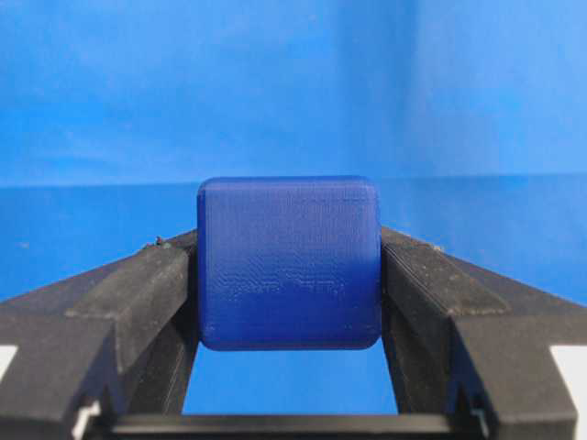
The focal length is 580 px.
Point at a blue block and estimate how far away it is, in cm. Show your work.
Location: (290, 252)
Opposite edges: (198, 263), (380, 263)
Apparent size = 380 - 198 = 182 px
Real size ≈ 4.2 cm
Depth = focal length * real size / apparent size = 580 * 4.2 / 182 = 13.4 cm
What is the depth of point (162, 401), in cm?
12.5
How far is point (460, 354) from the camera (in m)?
0.093
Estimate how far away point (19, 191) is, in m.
0.384
